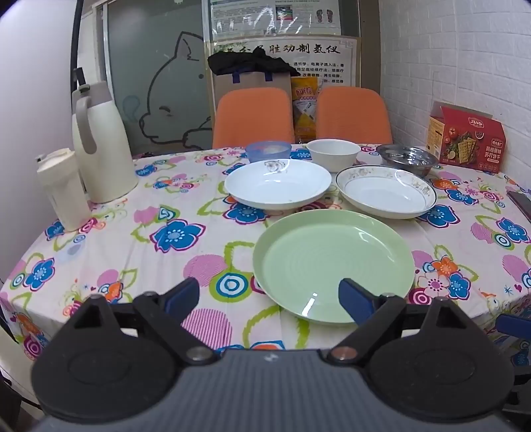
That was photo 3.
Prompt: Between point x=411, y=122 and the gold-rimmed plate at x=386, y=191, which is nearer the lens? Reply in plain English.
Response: Weighing the gold-rimmed plate at x=386, y=191 against point x=411, y=122 for camera distance, the nearer is the gold-rimmed plate at x=386, y=191.

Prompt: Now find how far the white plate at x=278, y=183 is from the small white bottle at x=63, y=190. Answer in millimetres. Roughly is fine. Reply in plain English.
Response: Between the small white bottle at x=63, y=190 and the white plate at x=278, y=183, the distance is 406 millimeters.

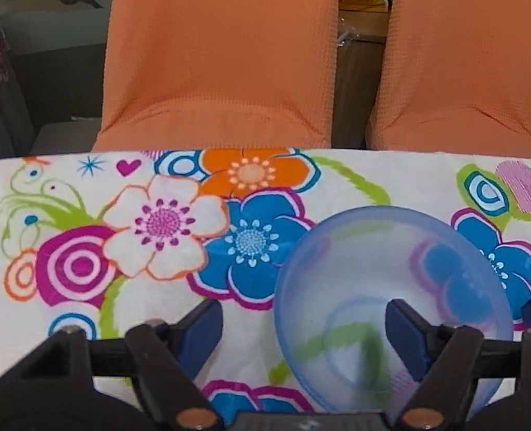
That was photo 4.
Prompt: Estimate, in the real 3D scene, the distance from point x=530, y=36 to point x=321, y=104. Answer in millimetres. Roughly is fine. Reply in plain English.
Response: Point x=530, y=36 and point x=321, y=104 sit about 458 millimeters from each other.

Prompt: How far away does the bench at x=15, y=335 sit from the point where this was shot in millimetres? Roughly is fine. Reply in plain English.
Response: The depth at the bench at x=15, y=335 is 160 millimeters.

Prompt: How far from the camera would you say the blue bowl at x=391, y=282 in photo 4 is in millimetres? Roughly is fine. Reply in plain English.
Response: The blue bowl at x=391, y=282 in photo 4 has a depth from the camera of 150 millimeters.

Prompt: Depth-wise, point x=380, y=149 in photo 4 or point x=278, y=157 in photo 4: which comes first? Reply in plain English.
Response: In the depth comparison of point x=380, y=149 in photo 4 and point x=278, y=157 in photo 4, the closer one is point x=278, y=157 in photo 4.

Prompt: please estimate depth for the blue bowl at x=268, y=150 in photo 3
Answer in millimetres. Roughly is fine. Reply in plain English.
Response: The blue bowl at x=268, y=150 in photo 3 is at a depth of 521 millimeters.

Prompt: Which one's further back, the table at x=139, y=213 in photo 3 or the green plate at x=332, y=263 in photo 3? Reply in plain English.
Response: Measured from the camera, the farther of the table at x=139, y=213 in photo 3 and the green plate at x=332, y=263 in photo 3 is the table.

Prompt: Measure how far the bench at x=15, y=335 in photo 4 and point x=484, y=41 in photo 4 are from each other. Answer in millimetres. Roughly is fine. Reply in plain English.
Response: Measured in 3D, the distance from the bench at x=15, y=335 in photo 4 to point x=484, y=41 in photo 4 is 768 millimeters.

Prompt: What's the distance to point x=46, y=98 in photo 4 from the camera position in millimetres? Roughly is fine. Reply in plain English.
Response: In camera coordinates, point x=46, y=98 in photo 4 has a depth of 1213 millimeters.

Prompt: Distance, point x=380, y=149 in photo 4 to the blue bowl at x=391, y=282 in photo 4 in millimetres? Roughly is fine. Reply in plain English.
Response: The real-world distance between point x=380, y=149 in photo 4 and the blue bowl at x=391, y=282 in photo 4 is approximately 534 millimeters.

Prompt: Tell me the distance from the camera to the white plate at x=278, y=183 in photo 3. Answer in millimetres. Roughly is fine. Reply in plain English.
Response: The range from the camera to the white plate at x=278, y=183 in photo 3 is 458 millimeters.

